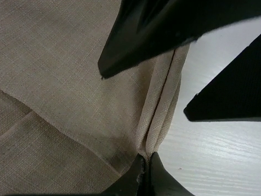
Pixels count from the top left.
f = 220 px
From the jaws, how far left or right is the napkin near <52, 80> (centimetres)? Around 5.7 cm to the left.
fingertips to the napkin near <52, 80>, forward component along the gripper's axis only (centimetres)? Still 2.7 cm.
